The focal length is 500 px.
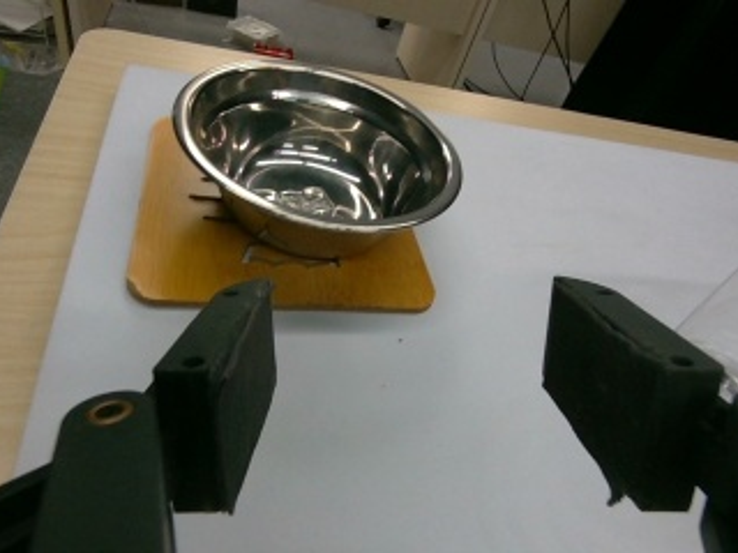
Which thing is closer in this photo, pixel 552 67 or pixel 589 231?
pixel 589 231

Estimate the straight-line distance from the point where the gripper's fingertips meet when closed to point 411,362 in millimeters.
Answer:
112

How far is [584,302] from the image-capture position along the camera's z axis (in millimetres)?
90

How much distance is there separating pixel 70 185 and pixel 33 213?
26mm

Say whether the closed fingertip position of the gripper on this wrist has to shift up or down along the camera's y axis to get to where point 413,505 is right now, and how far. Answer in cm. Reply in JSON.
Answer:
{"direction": "down", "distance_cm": 7.4}

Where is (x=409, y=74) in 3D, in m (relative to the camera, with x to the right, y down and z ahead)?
(0.168, -0.843, 2.086)

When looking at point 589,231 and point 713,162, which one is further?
point 713,162

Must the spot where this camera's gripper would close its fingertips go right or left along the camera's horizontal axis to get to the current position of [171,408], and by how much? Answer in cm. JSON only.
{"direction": "left", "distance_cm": 3.7}

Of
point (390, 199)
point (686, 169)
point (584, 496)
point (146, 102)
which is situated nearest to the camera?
point (584, 496)

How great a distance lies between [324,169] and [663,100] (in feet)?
4.923

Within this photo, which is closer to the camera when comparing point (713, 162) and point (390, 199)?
point (390, 199)

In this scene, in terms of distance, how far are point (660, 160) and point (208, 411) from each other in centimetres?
50.0

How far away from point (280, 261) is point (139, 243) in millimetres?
62

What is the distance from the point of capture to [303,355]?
0.208m

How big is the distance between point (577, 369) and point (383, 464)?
0.113 meters

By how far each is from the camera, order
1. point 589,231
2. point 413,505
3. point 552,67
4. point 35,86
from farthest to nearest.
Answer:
point 552,67 > point 35,86 > point 589,231 > point 413,505

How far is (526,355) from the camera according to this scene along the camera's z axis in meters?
0.243

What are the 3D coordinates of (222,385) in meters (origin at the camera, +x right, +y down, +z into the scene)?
(-0.021, 0.015, 0.071)

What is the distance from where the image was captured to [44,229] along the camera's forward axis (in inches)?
9.49

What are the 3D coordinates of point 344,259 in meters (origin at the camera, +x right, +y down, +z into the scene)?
(-0.012, -0.009, 0.248)

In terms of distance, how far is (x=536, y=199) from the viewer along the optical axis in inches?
13.65

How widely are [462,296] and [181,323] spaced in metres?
0.137

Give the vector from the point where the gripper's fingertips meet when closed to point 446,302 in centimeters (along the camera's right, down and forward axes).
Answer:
(2.9, 0.6, 13.9)

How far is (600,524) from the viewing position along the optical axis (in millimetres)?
191

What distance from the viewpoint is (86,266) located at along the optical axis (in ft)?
0.686

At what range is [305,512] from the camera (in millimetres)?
166

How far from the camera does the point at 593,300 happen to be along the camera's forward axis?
9.0 cm
